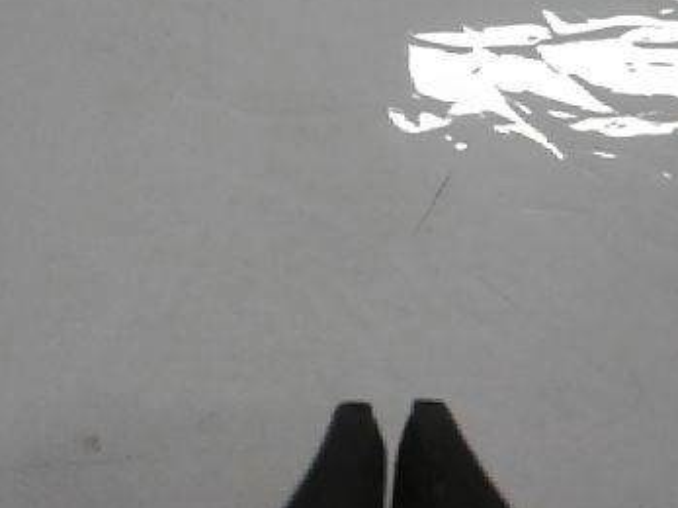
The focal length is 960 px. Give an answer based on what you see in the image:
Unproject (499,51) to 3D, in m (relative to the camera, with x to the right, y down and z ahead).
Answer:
(0.038, -0.048, 0.223)

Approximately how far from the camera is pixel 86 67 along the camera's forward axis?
8.85 inches

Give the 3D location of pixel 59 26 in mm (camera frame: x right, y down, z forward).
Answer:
(-65, -54, 228)

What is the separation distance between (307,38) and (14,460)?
11.1 cm

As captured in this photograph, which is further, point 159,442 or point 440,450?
point 159,442

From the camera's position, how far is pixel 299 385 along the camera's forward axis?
0.659 feet

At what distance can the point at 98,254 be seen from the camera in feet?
0.69

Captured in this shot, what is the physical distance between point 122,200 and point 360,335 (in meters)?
0.06

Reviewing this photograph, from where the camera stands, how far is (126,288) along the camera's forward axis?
208 millimetres

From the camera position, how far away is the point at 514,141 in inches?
8.52

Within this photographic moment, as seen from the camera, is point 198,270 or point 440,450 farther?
point 198,270

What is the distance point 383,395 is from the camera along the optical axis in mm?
200

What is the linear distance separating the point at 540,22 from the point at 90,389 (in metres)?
0.13

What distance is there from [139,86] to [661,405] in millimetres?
134

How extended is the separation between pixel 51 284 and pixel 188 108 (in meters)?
0.05

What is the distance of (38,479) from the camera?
0.646ft

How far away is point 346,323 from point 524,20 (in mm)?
85

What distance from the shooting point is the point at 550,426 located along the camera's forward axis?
19.6 cm

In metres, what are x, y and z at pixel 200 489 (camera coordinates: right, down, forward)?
(-0.027, 0.046, 0.195)

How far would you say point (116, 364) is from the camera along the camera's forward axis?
0.667 ft
